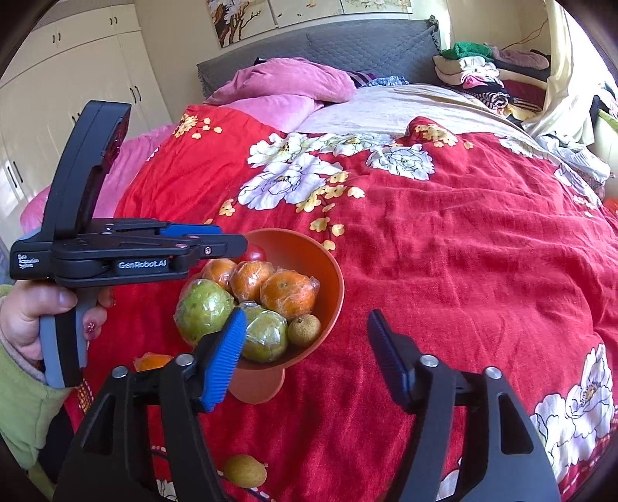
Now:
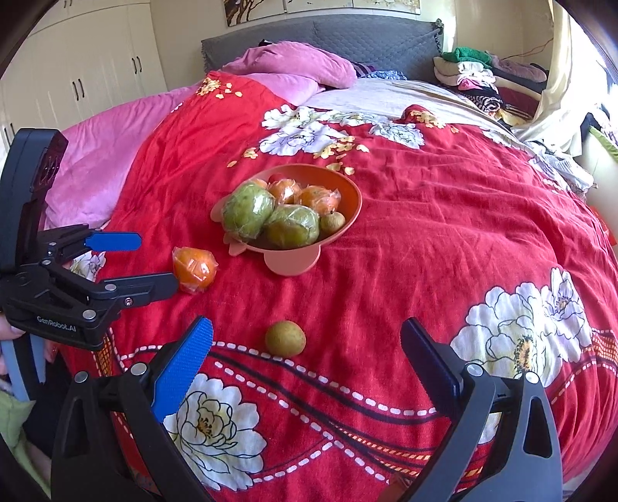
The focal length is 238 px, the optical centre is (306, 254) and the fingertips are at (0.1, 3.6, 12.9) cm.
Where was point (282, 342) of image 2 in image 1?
[239, 478]
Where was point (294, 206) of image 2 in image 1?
[257, 308]
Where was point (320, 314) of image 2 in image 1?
[283, 447]
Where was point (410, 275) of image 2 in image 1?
[395, 413]
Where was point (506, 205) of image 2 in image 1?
[540, 261]
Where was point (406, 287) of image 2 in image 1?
[388, 428]
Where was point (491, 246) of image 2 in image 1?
[517, 343]
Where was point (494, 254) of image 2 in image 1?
[519, 359]
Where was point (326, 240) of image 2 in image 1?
[294, 360]
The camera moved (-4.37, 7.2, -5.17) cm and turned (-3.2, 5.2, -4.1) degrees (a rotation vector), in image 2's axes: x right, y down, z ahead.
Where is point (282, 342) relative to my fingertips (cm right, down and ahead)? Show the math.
Same point in image 1: (239, 478)
Lens distortion: too large to triangulate
Estimated depth ≈ 14.5 cm
Right of the camera ≈ -1.6 cm
Down from the camera ≈ 5.7 cm
From the fingertips = (right, down, depth) - fingertips = (-1.6, 5.7, 14.5) - (0.1, 3.6, 12.9) = (-1.7, 2.1, 1.6) cm
Between the fingers? no
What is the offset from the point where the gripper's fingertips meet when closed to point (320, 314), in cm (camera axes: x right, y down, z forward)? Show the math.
Same point in image 1: (283, 447)
Lens distortion: too large to triangulate
Estimated depth ≈ 17.0 cm
Right of the camera = (x - centre x) · depth / focal length = (320 - 306) · 17.0 / 238 = 1.0 cm
Down from the camera = (y - centre y) · depth / focal length = (314 - 254) · 17.0 / 238 = 4.3 cm
From the fingertips = (right, down, depth) - fingertips = (1.0, 4.3, 17.0) - (0.1, 3.6, 12.9) = (0.9, 0.7, 4.1) cm
Between the fingers? no
